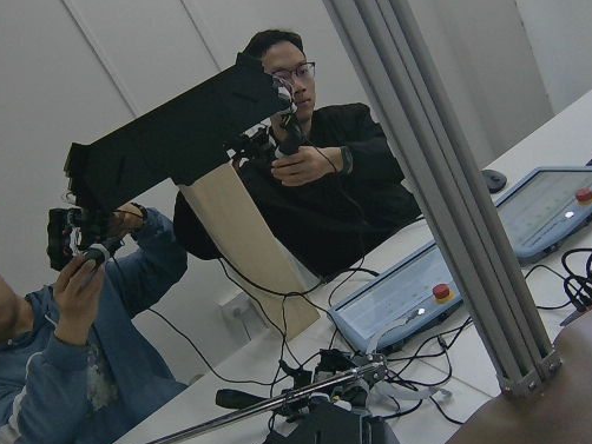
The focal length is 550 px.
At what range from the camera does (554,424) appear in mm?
545

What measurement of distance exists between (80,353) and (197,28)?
175.1 centimetres

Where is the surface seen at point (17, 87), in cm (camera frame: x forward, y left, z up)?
(216.3, 109.4, 52.7)

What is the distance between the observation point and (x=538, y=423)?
55.5cm

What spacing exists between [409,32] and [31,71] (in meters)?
2.084

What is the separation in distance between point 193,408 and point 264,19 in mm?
1891

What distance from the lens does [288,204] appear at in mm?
1484

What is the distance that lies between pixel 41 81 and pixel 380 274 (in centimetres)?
171.5

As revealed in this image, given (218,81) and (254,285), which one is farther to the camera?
(254,285)

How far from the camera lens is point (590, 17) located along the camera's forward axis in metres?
2.436

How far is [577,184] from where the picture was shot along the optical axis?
43.57 inches

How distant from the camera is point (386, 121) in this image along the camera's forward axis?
0.505 meters

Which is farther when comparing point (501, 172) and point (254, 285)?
point (501, 172)

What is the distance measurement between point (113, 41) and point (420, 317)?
189.1cm

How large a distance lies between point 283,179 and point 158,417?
23.26 inches

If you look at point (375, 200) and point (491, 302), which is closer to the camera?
point (491, 302)

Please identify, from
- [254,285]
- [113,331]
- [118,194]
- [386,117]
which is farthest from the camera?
[113,331]

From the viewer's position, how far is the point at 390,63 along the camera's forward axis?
0.483 meters

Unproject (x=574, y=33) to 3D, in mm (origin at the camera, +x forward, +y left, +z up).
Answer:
(2401, -1197, 809)

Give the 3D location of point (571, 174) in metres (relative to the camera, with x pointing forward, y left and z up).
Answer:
(1.152, -0.572, 0.098)

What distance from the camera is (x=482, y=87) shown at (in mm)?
2572

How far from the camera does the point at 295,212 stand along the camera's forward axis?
148.6cm

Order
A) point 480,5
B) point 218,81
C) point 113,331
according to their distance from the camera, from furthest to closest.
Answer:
point 480,5 > point 113,331 > point 218,81
